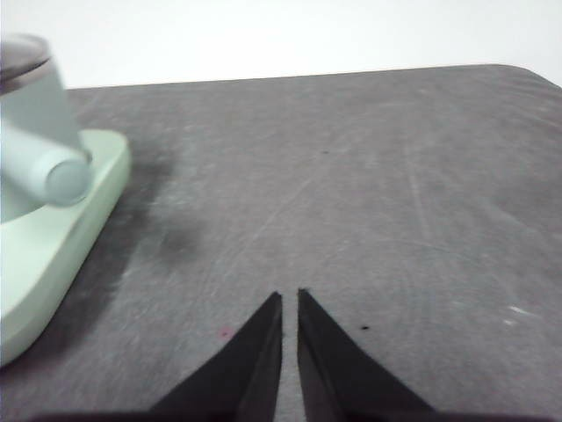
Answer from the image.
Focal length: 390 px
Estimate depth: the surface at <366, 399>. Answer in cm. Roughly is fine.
7 centimeters
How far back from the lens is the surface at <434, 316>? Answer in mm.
261 millimeters
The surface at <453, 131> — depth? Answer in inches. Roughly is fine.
19 inches
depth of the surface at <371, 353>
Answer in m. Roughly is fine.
0.24 meters
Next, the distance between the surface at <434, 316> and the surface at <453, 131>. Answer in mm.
304 millimeters
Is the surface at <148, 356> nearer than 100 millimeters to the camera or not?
no
